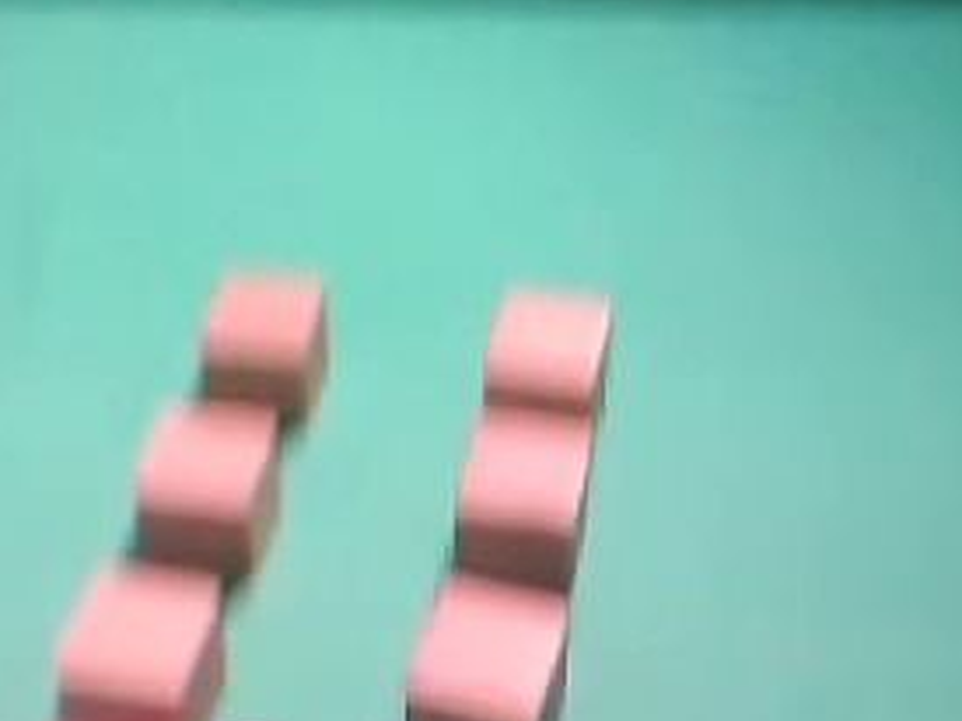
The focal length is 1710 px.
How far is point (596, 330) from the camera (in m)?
0.453
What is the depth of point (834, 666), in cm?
39.2
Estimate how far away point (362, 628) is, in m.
0.404
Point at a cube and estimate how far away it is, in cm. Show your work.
Pixel: (138, 652)
Endpoints: (66, 634), (224, 666)
Size in pixels = √((224 − 66)² + (666 − 634)²) = 161 px
Physical size ≈ 3.5 cm
Distance from the camera = focal length × physical size / size in pixels = 1710 × 3.5 / 161 = 37.2 cm
